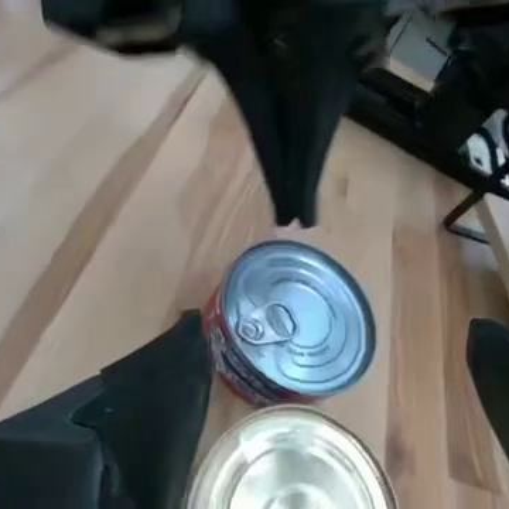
Q1. Would you say the gripper sits to the left of the cream-lidded tin at (287, 460)? Reply YES or NO.
A1. NO

Q2. Determine whether the red tin at (293, 328) lies to the left or right of the gripper fingers in image coordinates.
A2. Left

Q3. Vertically in the image, from the cream-lidded tin at (287, 460) to the red tin at (293, 328): up or down?
A3. Up

